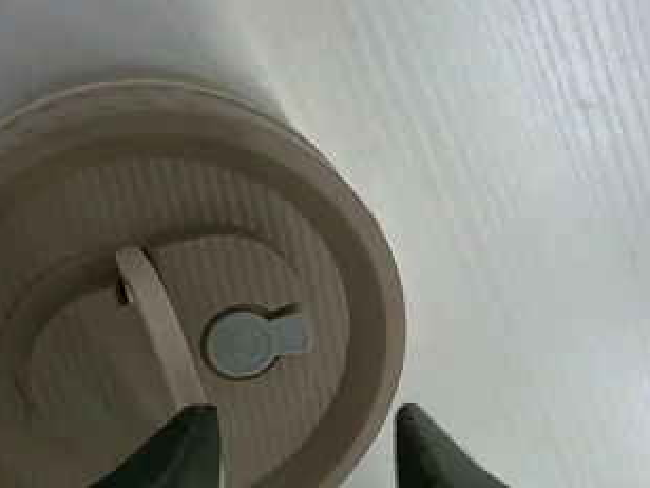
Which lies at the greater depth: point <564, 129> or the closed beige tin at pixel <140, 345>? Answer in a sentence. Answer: Checking point <564, 129> against the closed beige tin at pixel <140, 345>, the farther from the camera turns out to be point <564, 129>.
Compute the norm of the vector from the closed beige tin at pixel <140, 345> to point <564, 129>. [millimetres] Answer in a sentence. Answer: The estimated distance from point <564, 129> to the closed beige tin at pixel <140, 345> is 149 mm.
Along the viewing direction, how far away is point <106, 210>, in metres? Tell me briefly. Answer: In camera coordinates, point <106, 210> has a depth of 0.167 m.
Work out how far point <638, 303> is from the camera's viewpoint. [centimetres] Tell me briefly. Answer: The distance between the lens and point <638, 303> is 28.4 cm.
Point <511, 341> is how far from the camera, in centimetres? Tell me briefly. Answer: Looking through the camera, point <511, 341> is about 27.7 cm away.
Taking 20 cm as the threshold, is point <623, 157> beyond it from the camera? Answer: yes
